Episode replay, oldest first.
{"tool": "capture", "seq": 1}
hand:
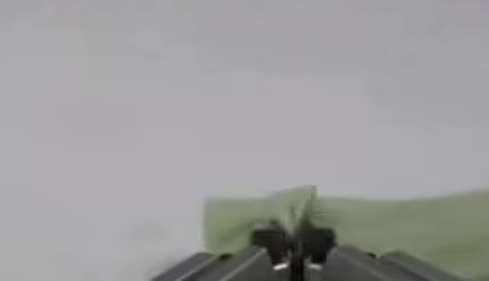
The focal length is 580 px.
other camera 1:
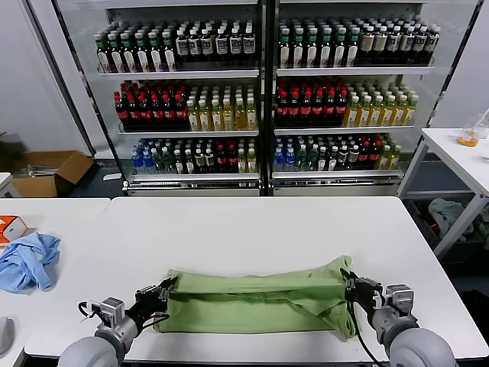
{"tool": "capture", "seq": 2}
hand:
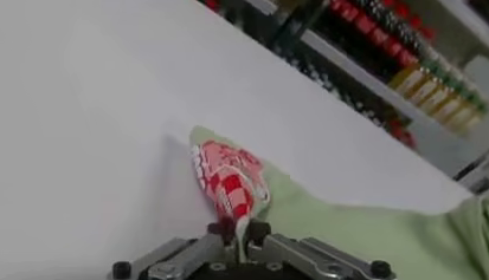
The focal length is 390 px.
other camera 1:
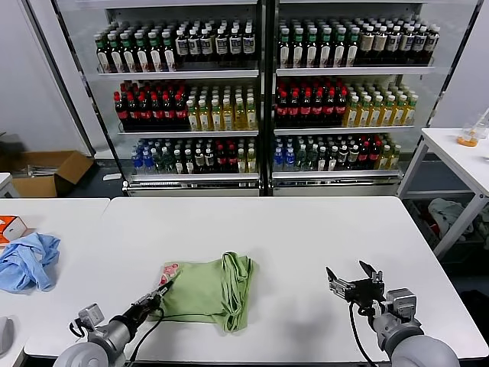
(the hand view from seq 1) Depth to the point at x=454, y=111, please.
39.5 centimeters
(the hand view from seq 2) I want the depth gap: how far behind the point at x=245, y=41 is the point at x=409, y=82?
95.5 centimeters
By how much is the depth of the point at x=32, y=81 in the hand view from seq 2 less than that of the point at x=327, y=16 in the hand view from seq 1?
27.9 centimeters
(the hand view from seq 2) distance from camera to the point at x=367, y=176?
48.0 centimeters
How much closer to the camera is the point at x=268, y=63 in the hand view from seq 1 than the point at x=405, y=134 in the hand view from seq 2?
125.4 centimeters
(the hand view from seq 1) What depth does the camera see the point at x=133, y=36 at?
46.1 centimeters
